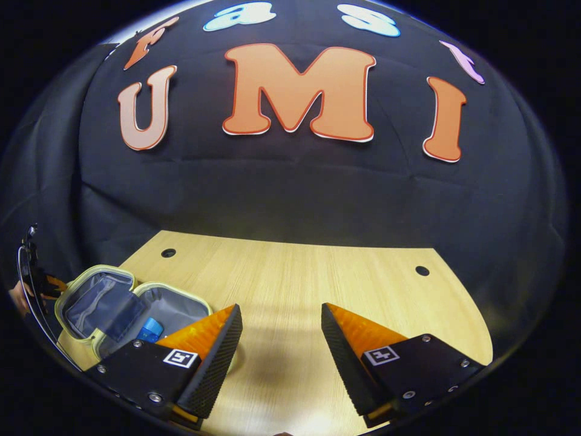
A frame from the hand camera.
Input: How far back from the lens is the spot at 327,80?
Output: 31.9 cm from the camera.
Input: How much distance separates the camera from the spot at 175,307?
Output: The depth is 34.5 cm.
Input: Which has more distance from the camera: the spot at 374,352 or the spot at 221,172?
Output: I'd go with the spot at 221,172.
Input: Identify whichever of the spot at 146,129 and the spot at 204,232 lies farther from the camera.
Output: Looks like the spot at 204,232.
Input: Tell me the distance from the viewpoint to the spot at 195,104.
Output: It's about 36.6 cm away.
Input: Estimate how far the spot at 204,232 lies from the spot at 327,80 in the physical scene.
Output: Approximately 64.2 cm.
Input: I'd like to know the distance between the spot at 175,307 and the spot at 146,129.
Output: Best guess: 56.7 cm.
